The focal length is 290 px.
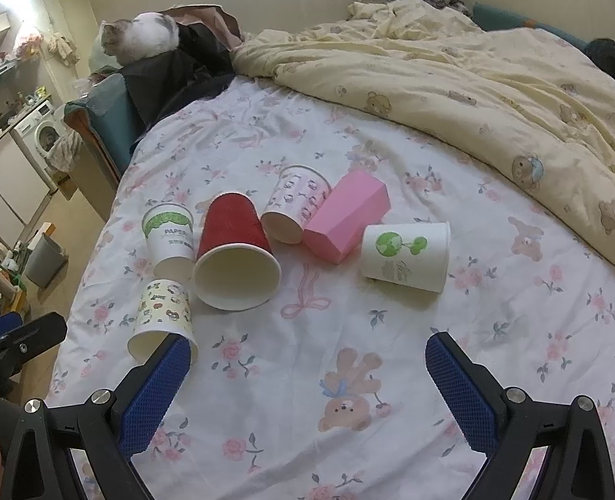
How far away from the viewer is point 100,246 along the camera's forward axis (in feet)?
1.210

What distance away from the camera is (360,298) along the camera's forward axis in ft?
0.910

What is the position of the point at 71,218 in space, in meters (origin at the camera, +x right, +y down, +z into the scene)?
(-1.549, -0.217, 1.410)

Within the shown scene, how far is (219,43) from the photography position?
92.9 centimetres

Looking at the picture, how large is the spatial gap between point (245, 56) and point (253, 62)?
70 millimetres

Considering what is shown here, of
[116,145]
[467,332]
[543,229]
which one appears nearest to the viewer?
[467,332]

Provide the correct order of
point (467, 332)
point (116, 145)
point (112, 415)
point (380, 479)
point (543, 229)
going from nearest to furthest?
point (112, 415)
point (380, 479)
point (467, 332)
point (543, 229)
point (116, 145)

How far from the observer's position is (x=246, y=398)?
23.0cm

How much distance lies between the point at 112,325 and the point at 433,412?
1.179ft

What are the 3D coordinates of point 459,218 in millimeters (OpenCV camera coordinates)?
(182, -38, 309)

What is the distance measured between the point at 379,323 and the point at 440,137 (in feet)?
1.048

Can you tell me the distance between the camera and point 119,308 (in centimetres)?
30.4

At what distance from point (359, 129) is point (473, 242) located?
29.2cm

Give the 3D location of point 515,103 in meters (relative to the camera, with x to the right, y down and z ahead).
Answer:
(0.382, -0.272, 0.373)

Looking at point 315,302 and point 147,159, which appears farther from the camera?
point 147,159

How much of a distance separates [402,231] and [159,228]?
0.869 feet

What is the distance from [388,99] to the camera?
43.6 cm

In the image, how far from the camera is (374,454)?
0.176 m

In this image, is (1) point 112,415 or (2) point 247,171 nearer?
(1) point 112,415

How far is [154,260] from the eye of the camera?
29.0cm

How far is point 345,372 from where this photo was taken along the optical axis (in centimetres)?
23.1

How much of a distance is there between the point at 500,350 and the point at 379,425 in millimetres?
130
